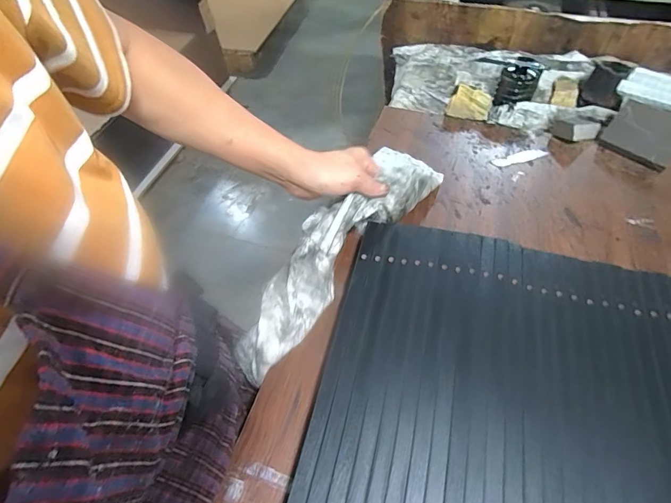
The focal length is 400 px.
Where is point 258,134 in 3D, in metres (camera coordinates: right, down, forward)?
(-0.081, -0.124, 0.423)

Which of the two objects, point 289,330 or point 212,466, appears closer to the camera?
point 212,466

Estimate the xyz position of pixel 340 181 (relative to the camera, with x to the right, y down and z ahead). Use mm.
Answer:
(6, -78, 445)

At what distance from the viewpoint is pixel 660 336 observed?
40.6 cm

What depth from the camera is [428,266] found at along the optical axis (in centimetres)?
46.4

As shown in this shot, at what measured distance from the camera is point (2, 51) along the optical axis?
0.17 m

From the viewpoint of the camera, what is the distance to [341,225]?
18.25 inches

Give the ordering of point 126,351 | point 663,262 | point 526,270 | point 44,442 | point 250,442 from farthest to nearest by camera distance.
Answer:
point 663,262 > point 526,270 > point 250,442 > point 126,351 > point 44,442

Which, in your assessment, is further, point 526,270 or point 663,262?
point 663,262

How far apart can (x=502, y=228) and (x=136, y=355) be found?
1.584 feet

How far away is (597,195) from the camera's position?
0.57 metres

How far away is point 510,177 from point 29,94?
1.911 ft

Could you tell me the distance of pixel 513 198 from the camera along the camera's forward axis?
0.58 meters

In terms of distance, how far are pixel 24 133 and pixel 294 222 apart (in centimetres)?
166.0

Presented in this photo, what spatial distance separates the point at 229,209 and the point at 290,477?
168.5cm

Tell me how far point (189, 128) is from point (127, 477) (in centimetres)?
31.4

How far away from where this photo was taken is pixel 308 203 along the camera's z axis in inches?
72.95

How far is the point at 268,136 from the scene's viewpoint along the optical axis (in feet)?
1.40

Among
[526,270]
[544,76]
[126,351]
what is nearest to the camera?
[126,351]

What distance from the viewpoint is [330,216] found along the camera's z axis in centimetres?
48.9

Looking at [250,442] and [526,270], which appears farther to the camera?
[526,270]

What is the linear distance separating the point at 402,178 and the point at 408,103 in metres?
0.33

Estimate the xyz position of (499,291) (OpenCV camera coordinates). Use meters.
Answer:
(0.181, 0.044, 0.442)
